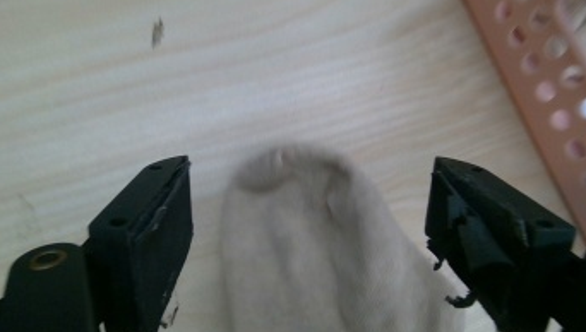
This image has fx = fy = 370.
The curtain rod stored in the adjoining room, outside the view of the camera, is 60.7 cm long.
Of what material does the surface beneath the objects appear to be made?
Light-colored wood
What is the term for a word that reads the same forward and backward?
Such a word is called a palindrome.
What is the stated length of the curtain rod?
60.7 cm
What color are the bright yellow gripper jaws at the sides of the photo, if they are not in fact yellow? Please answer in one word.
Black
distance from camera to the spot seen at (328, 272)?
17.2 centimeters
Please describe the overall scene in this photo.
A grayish-beige piece of fabric lies on a pale surface with a visible wood grain, between the two dark jaws of a gripper. Part of a pinkish-orange object with rows of round holes is visible in the upper right corner. The image is somewhat blurry.
